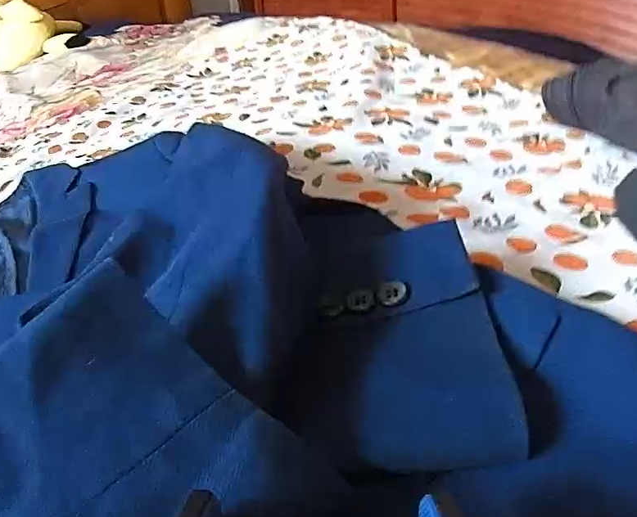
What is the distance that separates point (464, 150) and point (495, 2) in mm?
584

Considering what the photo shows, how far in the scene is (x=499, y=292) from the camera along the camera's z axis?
0.706 feet

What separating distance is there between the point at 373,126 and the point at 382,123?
0.45 inches

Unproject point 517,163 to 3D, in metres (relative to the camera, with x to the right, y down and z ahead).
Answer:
(0.163, -0.087, 0.399)

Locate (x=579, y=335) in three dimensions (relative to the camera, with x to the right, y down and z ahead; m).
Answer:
(0.106, 0.027, 0.185)

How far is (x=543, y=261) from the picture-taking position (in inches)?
11.19

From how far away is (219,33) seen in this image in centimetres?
98.6

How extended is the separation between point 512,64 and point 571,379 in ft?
1.756

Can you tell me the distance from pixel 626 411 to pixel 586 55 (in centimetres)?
61.6

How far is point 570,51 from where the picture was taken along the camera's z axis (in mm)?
606

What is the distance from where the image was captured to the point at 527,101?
1.669 feet

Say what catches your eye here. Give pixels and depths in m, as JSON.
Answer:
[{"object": "cuff buttons", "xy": [372, 298], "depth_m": 0.226}, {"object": "dark blue blazer", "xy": [185, 405], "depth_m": 0.150}]

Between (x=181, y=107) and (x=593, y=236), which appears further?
(x=181, y=107)

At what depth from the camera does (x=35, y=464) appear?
5.07 inches

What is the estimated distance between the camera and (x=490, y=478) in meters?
0.147

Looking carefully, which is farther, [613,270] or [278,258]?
[613,270]

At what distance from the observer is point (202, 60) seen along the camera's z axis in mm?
891

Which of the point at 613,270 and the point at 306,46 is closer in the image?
the point at 613,270
